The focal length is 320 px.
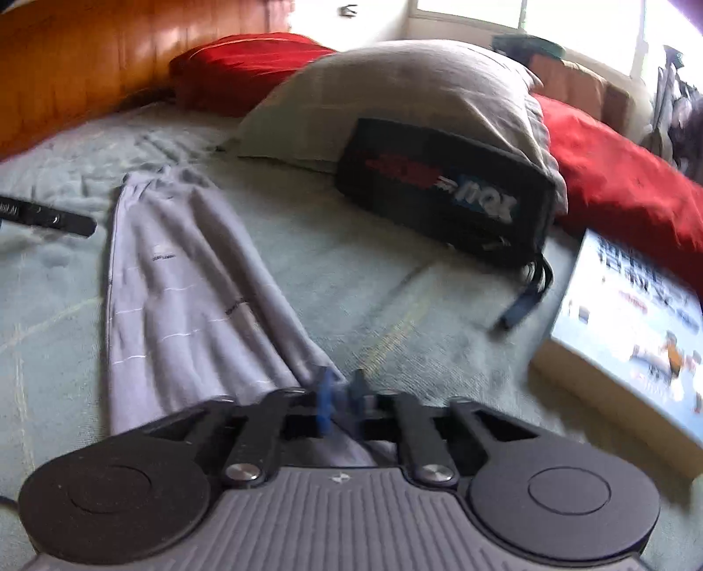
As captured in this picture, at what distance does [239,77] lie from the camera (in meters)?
0.557

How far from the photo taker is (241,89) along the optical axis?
564 mm

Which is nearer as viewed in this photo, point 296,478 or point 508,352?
point 296,478

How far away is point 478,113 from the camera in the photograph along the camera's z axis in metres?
0.266

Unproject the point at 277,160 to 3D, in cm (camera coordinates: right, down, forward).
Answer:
(-8.1, -18.2, 39.1)

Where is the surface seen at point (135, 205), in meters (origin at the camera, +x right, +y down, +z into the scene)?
(-0.214, -0.101, 0.285)

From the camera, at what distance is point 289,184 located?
0.339 metres

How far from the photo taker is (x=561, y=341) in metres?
0.166

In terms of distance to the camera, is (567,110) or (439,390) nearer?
(439,390)

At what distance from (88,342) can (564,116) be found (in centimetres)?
74.8

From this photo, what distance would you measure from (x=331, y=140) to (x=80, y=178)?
14.56 inches

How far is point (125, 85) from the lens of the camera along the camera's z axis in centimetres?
73.6

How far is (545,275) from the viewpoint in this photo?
9.26 inches

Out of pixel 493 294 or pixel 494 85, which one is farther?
pixel 494 85

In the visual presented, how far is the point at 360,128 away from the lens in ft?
0.974

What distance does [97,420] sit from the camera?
0.121 meters

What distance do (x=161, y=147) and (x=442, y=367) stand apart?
514 millimetres

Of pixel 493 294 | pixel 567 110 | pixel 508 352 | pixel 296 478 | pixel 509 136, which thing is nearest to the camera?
pixel 296 478

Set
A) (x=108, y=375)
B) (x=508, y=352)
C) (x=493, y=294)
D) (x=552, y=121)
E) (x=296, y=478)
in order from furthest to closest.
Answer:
(x=552, y=121)
(x=493, y=294)
(x=508, y=352)
(x=108, y=375)
(x=296, y=478)

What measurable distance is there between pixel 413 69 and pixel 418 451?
40.5 centimetres

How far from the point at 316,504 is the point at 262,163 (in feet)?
1.326

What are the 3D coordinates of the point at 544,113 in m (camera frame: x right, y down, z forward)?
(0.371, -0.345, 0.438)
